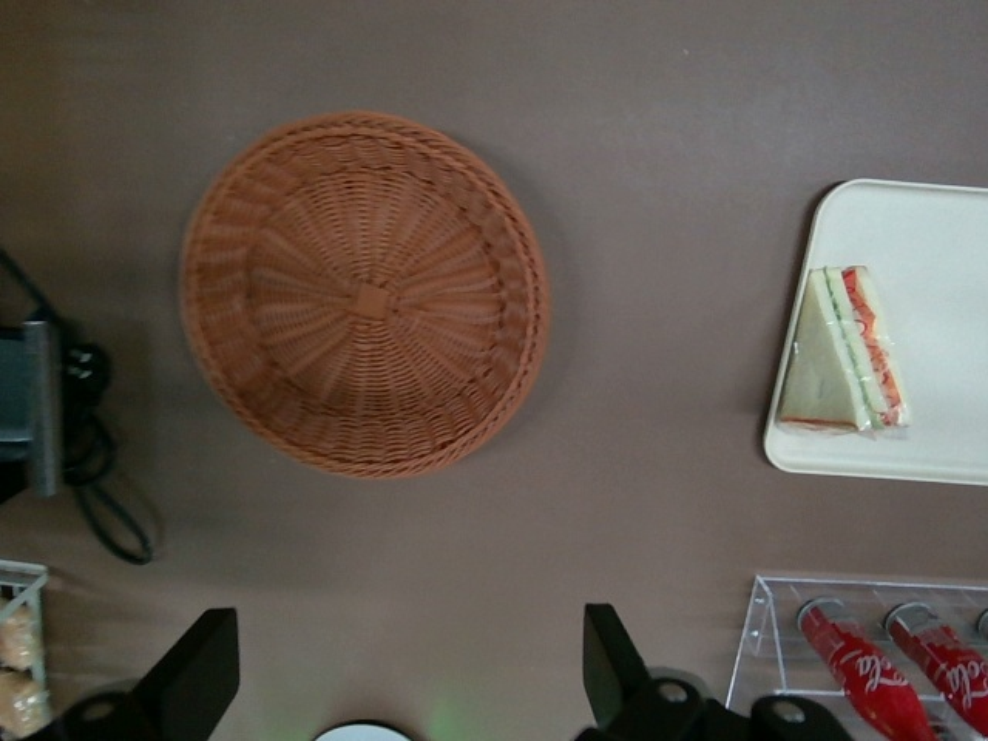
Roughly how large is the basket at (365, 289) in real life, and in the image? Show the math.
Actual size: about 29.1 cm
Edges: (182, 294), (547, 294)
Size in the image = 547 - 182 = 365 px
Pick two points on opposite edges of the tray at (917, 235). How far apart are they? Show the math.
Actual size: about 27.2 cm
Edges: (874, 476), (894, 183)
Size in the image = sqrt((894 - 874)^2 + (476 - 183)^2) = 294 px
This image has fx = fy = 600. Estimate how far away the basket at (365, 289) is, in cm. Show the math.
Distance = focal length * actual size / size in the image = 600 * 29.1 / 365 = 47.8 cm
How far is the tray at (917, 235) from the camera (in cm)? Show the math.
Distance = focal length * actual size / size in the image = 600 * 27.2 / 294 = 55.5 cm
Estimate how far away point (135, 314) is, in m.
0.54
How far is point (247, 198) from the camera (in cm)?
47.4
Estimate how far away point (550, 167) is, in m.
0.50
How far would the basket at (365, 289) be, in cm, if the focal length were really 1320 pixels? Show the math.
Distance = focal length * actual size / size in the image = 1320 * 29.1 / 365 = 105.2 cm
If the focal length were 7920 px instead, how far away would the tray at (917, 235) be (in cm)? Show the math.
Distance = focal length * actual size / size in the image = 7920 * 27.2 / 294 = 732.7 cm
